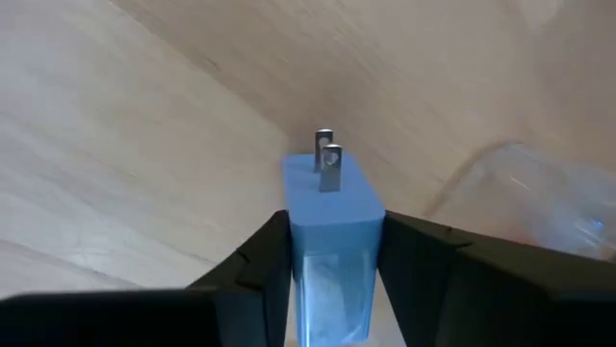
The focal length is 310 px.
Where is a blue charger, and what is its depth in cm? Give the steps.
Pixel: (334, 206)
Edges: (293, 240), (380, 232)
Size in pixels = √((380 − 293)² + (240 − 232)²) = 87 px
Physical size ≈ 2.5 cm
Depth = focal length × physical size / size in pixels = 310 × 2.5 / 87 = 8.9 cm
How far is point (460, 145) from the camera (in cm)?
14.9
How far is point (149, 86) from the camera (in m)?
0.105
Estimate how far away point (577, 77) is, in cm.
14.8
